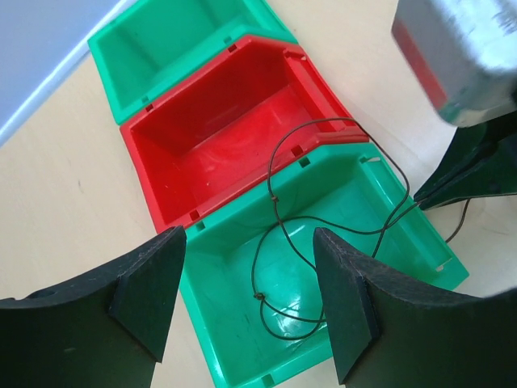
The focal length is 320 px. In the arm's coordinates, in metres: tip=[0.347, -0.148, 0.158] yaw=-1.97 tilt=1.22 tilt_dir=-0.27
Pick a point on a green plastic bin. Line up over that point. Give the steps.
Green plastic bin: pixel (343, 183)
Spot straight below the gripper: (307, 262)
Gap right in the picture ≈ 0.036 m
Gap up in the picture ≈ 0.066 m
Picture right, in the arm's axes = (cos(yaw), sin(yaw)) = (cos(-1.97), sin(-1.97)) = (-0.389, -0.921)
Picture up, in the arm's axes = (-sin(yaw), cos(yaw)) = (0.921, -0.389)
Move = gap right × picture right + gap up × picture up = 0.036 × (-0.389, -0.921) + 0.066 × (0.921, -0.389) = (0.047, -0.059) m
Goal = tip + move = (0.347, -0.148) + (0.047, -0.059) = (0.394, -0.207) m
Distance to move = √(0.047² + (-0.059)²) = 0.075 m
Lined up before moving (within 0.02 m)? 0.075 ≥ 0.02, so no
